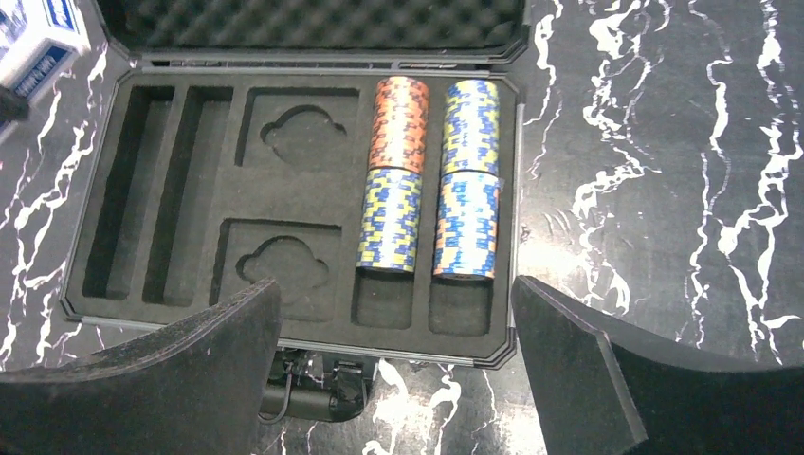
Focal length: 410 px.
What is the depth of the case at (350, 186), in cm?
31.4
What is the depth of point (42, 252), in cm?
37.3
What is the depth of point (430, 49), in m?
0.316
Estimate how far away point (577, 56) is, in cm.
34.9
